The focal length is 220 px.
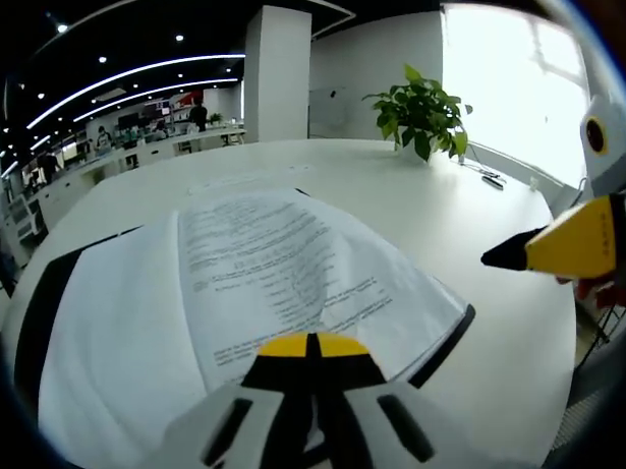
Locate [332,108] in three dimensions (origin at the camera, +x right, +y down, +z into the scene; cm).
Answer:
(30.0, -194.5, 288.9)

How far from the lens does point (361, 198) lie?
33.6 cm

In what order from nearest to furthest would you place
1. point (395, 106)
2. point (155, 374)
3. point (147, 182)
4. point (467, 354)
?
1. point (155, 374)
2. point (467, 354)
3. point (147, 182)
4. point (395, 106)

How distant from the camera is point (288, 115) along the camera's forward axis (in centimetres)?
251.3

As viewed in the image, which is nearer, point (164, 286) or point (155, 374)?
point (155, 374)

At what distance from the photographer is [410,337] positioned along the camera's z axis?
11.1 cm

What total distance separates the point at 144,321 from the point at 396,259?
211 mm

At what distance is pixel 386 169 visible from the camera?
539 mm

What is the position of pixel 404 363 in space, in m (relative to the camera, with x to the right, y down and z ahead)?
(0.051, 0.072, 0.096)

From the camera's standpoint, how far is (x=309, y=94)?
10.271 ft

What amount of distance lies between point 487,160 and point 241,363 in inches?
95.21

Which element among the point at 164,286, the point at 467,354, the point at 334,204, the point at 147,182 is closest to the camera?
the point at 467,354

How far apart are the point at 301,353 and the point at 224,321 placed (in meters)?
0.07

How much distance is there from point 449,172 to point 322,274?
728mm

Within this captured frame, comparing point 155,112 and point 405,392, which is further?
point 155,112

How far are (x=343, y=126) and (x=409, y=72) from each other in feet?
8.15

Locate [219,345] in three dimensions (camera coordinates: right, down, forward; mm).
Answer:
(-55, 65, 106)

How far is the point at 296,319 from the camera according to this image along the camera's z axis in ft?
0.41

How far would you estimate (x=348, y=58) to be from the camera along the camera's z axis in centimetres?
240.3

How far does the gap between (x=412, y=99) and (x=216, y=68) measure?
6443 mm

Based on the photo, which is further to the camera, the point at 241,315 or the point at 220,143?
the point at 220,143

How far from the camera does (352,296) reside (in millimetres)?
143

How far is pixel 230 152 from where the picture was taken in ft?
2.33
